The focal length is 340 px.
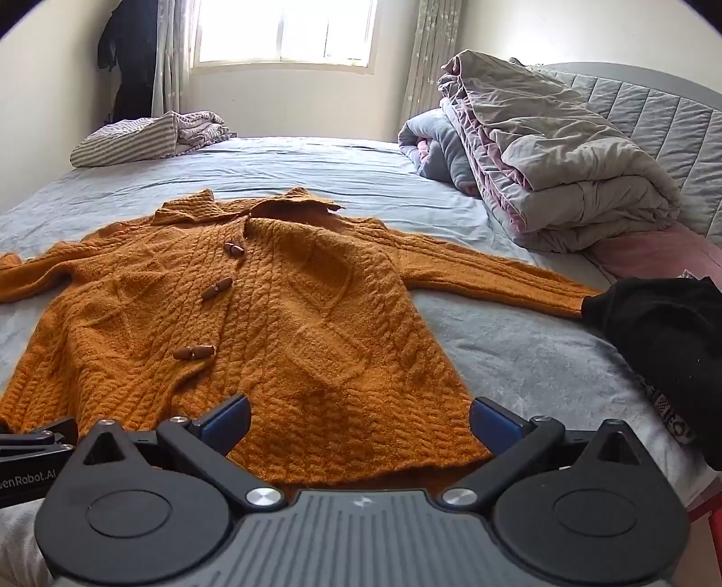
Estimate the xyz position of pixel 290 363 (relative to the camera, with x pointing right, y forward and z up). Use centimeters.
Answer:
(-6.3, 28.0, -3.8)

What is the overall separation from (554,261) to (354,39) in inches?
97.31

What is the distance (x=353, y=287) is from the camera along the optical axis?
1.201ft

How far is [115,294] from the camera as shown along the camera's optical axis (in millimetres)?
313

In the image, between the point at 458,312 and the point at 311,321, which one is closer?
the point at 311,321

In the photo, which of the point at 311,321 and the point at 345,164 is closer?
the point at 311,321

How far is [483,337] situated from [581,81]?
1358 mm

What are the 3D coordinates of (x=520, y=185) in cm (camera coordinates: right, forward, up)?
(31.5, 58.5, 26.8)

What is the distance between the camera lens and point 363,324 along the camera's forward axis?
1.069ft

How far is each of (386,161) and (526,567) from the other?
1220 millimetres

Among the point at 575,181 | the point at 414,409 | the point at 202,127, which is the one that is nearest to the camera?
the point at 414,409

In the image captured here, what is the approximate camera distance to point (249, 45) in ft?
5.91

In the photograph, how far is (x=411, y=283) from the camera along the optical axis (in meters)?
0.42

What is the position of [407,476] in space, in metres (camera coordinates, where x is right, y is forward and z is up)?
(0.029, 0.208, -0.106)

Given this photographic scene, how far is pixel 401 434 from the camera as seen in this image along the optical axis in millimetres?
219

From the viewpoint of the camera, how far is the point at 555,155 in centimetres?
53.8

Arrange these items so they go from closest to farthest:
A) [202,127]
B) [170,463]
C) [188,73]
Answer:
[170,463], [202,127], [188,73]

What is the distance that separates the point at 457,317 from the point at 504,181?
0.43 metres

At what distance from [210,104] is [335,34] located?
3.607ft

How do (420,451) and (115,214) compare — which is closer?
(420,451)

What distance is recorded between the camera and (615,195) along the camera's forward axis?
52.6 cm

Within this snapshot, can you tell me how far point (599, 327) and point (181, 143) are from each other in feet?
4.50

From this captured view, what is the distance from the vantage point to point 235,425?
0.11 meters
